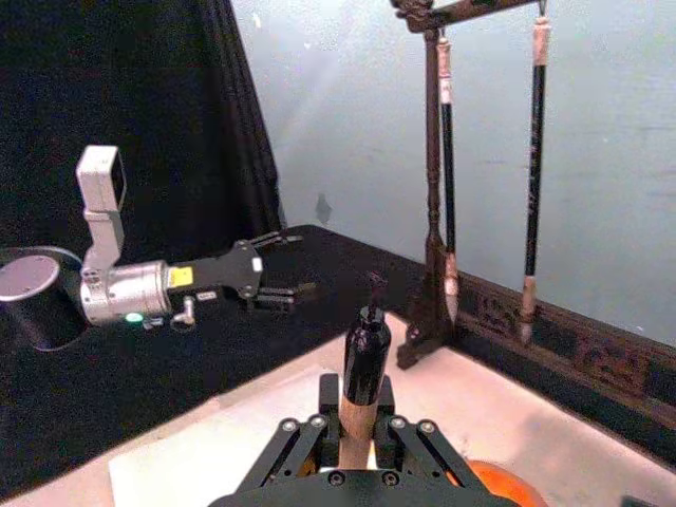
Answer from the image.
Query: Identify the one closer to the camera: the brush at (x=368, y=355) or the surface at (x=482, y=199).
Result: The closer one is the brush at (x=368, y=355).
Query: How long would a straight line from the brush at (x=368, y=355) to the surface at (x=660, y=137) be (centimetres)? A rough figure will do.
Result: Around 38 centimetres, point to point.
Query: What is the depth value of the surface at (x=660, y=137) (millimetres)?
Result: Depth: 371 millimetres.
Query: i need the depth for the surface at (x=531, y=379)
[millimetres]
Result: The surface at (x=531, y=379) sits about 404 millimetres away.
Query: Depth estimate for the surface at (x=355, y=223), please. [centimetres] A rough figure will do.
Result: That's 84 centimetres.
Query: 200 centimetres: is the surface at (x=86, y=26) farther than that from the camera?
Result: No.
